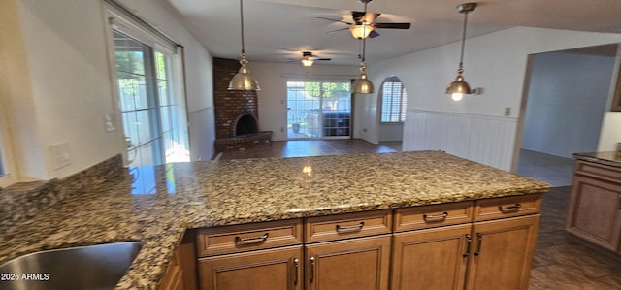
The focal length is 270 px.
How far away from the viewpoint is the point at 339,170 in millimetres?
1871

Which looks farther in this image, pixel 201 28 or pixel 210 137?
pixel 210 137

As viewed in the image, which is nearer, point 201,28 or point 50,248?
point 50,248

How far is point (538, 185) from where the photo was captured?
5.16 feet

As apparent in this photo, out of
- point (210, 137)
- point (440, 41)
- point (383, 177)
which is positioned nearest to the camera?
point (383, 177)

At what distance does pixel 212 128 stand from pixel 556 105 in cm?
822

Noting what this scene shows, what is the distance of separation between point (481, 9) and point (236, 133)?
6.49 metres

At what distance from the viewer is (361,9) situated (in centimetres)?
202

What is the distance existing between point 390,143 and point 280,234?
7.36 meters

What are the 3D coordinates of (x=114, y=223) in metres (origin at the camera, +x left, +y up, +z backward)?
(0.80, -0.32, -1.09)

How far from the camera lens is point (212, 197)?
137 cm

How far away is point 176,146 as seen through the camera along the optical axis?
3604mm

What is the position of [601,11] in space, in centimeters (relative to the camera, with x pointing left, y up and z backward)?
(-204, 94, -188)

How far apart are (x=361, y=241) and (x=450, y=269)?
2.03 feet

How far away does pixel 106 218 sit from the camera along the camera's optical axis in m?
1.13

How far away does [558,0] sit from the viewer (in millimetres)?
1706

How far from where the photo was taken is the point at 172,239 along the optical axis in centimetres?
99

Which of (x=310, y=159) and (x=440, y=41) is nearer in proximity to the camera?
(x=310, y=159)

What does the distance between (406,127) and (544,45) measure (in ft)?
10.4

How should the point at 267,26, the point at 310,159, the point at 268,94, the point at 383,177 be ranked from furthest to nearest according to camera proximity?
the point at 268,94, the point at 267,26, the point at 310,159, the point at 383,177

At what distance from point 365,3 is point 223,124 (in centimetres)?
583

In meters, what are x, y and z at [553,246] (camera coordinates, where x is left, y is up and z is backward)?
(-2.32, -0.97, -2.55)

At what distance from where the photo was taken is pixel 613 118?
2.76 meters
